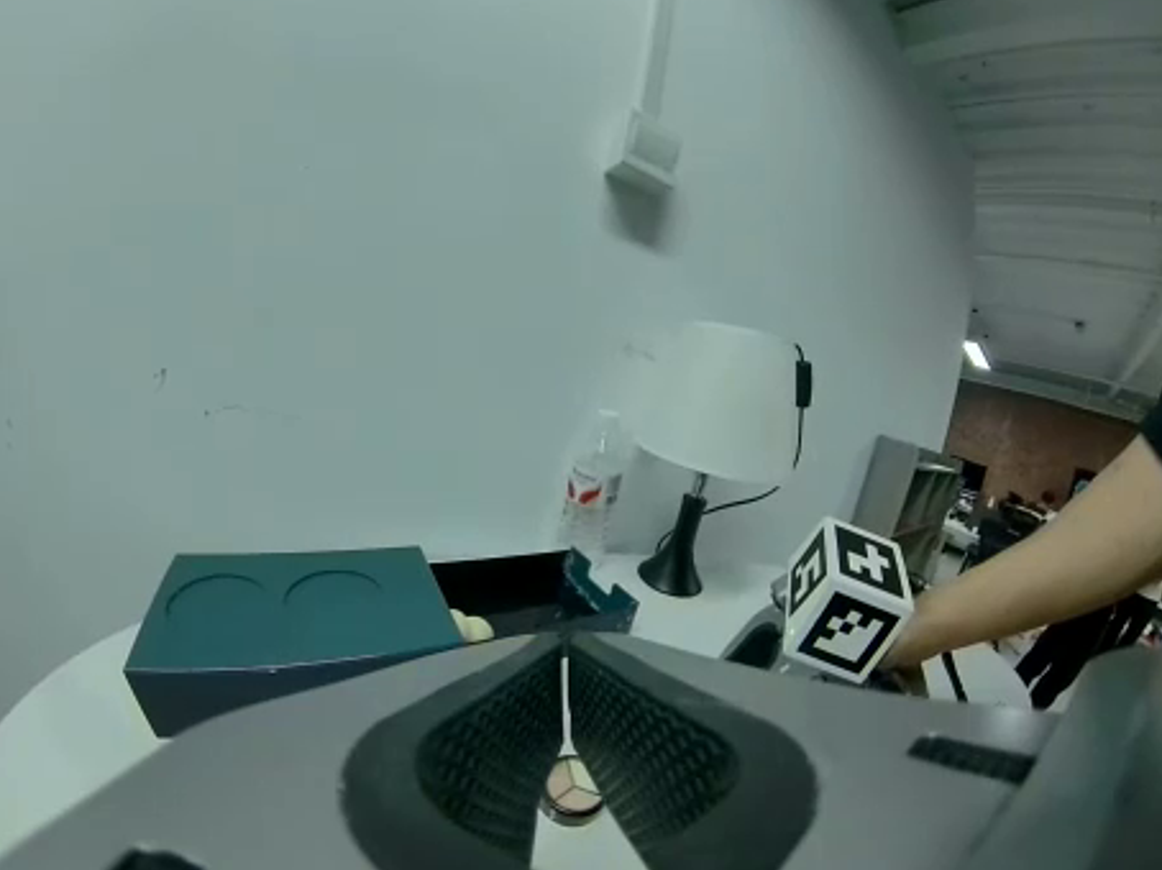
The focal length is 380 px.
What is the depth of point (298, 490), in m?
0.396
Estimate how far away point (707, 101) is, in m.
0.462
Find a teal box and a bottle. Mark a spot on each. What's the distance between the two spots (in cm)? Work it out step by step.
Teal box: pixel (239, 630), depth ≈ 21.7 cm
Bottle: pixel (597, 466), depth ≈ 49.0 cm
Gap in the image plane ≈ 30.1 cm
Depth gap = 49.0 − 21.7 = 27.3 cm
Distance = √(gap in the image plane² + depth gap²) = √(30.1² + 27.3²) = 40.6 cm
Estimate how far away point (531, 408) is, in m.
0.490
